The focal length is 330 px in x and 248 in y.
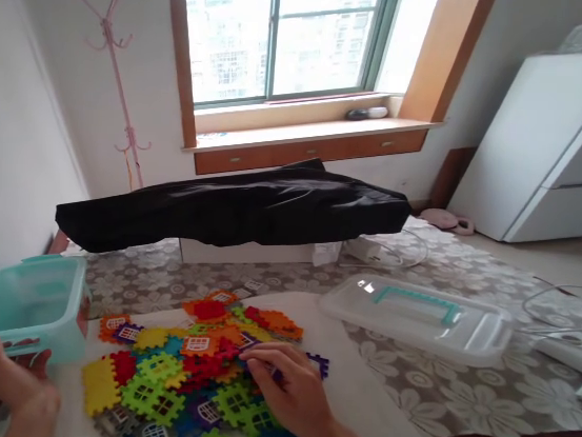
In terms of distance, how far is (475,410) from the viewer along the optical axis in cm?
50.1

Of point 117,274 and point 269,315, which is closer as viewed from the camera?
point 269,315

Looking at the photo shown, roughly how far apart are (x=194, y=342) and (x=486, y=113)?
2743 mm

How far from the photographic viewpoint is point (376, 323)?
61.6 centimetres

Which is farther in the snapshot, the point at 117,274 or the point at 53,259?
the point at 117,274

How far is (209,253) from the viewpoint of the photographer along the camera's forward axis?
763mm

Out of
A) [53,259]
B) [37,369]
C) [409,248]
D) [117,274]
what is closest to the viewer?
[37,369]

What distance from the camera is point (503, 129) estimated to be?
8.169ft

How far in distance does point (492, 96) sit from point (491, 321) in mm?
2341

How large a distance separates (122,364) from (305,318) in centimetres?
32.5

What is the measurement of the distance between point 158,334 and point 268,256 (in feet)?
1.269

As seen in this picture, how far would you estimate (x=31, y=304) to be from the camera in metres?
0.505

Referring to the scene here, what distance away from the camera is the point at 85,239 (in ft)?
2.019

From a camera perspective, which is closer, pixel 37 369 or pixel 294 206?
pixel 37 369

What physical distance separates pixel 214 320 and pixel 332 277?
0.305m

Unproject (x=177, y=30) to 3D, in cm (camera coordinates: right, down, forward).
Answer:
(-50.4, -111.5, 153.9)

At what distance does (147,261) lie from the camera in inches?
29.07

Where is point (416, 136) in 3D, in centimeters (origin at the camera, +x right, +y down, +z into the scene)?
(73.8, -67.7, 266.2)

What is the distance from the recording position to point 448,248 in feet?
3.105

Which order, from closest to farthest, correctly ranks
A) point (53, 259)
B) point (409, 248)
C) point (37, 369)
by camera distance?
point (37, 369) → point (53, 259) → point (409, 248)

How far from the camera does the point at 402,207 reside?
746 mm

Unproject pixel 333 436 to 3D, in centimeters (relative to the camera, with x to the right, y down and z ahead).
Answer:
(4.7, 31.0, 36.5)

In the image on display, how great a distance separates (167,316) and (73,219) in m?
0.318
